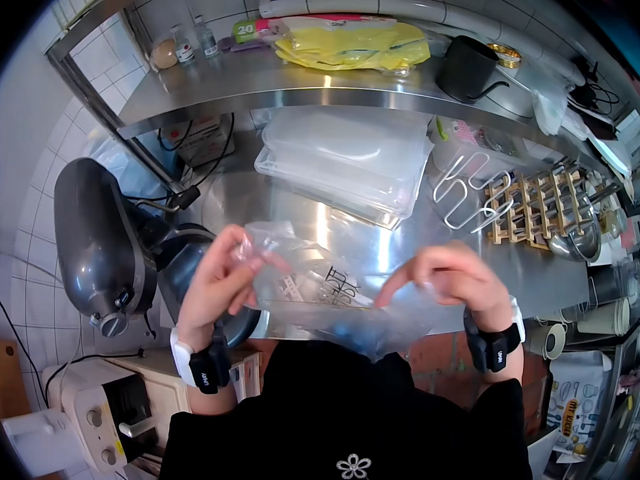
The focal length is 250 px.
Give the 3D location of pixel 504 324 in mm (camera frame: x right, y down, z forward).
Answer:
(212, 95, 213)

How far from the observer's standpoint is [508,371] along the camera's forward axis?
0.220 m

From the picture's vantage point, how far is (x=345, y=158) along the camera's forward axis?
501 mm

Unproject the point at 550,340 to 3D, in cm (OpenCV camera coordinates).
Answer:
(112.5, 48.0, 72.4)

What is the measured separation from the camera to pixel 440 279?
176mm

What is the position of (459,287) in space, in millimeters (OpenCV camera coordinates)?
(110, 36, 169)

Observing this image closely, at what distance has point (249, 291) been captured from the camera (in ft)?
0.848

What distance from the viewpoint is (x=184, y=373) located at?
0.770 ft

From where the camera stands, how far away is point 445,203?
23.84 inches

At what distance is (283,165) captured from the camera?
51.9 cm

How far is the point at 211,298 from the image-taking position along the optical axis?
21.7 cm

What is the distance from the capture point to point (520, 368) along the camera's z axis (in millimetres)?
225

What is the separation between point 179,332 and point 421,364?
4.376 ft
